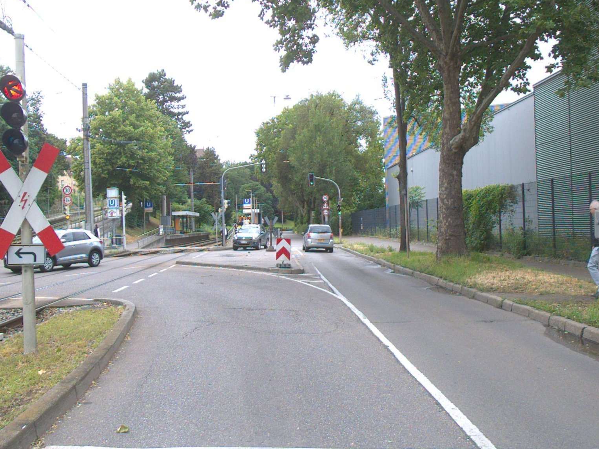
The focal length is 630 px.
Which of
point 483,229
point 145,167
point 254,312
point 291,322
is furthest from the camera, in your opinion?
point 145,167

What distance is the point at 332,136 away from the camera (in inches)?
2890

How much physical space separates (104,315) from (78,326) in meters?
1.28

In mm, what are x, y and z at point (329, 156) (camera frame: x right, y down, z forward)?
(3265, -6894, 67919)

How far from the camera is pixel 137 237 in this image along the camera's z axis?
60.3 meters

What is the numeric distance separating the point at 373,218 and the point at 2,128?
150 ft

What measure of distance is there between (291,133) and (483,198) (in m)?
51.9

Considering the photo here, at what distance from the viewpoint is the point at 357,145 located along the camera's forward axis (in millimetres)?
73595

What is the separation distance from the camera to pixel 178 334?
8.97 m

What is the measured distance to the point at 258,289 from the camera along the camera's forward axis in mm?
15526

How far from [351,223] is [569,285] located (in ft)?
206

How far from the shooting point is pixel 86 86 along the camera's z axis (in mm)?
44168

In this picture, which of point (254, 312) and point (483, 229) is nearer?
point (254, 312)

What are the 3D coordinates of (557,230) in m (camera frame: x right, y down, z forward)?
(8.49, 0.20, 20.95)

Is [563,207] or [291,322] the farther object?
[563,207]

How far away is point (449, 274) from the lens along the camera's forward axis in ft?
56.5

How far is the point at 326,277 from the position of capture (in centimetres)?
2000

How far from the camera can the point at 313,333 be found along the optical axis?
30.2ft

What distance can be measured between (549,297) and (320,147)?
180 ft

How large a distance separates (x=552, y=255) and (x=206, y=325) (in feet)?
49.6

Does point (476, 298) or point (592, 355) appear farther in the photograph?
point (476, 298)

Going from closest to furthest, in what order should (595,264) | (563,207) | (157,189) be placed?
1. (595,264)
2. (563,207)
3. (157,189)

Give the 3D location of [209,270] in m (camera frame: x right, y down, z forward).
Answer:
(-3.18, 1.53, 22.21)
